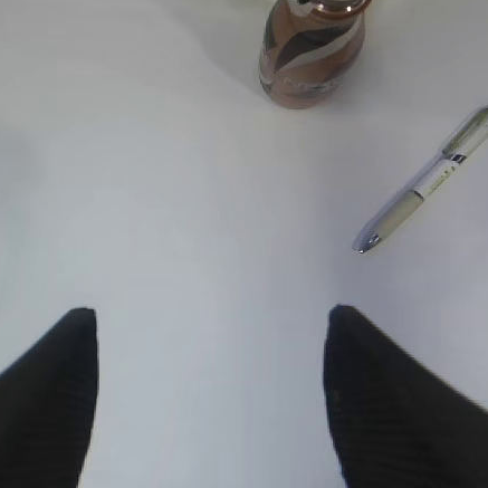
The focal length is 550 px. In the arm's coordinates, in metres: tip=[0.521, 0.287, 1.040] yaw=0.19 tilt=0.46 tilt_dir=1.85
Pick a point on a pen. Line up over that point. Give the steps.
Pen: at (479, 127)
Going straight down, the gripper lands at: (221, 280)
Error right in the picture ≈ 0.173 m
Error up in the picture ≈ 0.106 m
Picture right, in the arm's axes = (cos(yaw), sin(yaw)) = (cos(0.19), sin(0.19)) = (0.982, 0.189)
Picture up, in the arm's axes = (-sin(yaw), cos(yaw)) = (-0.189, 0.982)
Move = error right × picture right + error up × picture up = 0.173 × (0.982, 0.189) + 0.106 × (-0.189, 0.982) = (0.150, 0.137) m
New position = tip + move = (0.521, 0.287) + (0.150, 0.137) = (0.671, 0.424) m
Length of the move = √(0.150² + 0.137²) = 0.203 m
Lined up to begin with (within 0.02 m)? 0.203 ≥ 0.02, so no
